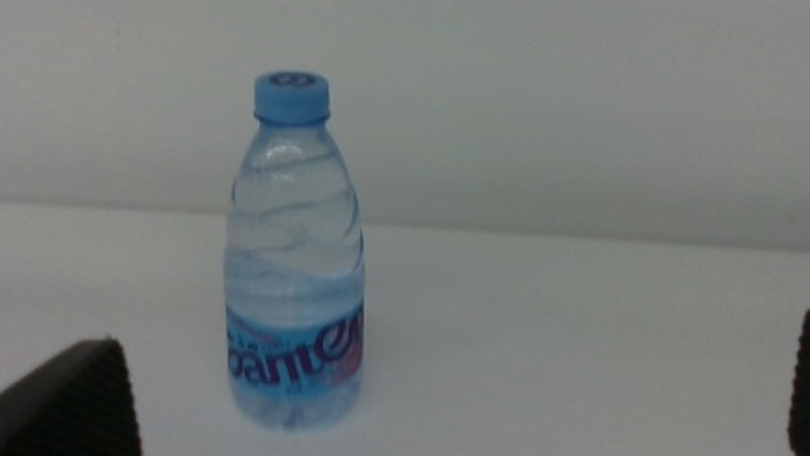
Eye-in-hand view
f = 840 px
The off-center distance of the bottle from the gripper centerline is 2.6 in left.
Along the tool axis, the bottle sits beyond the tool tip by 9.1 in.
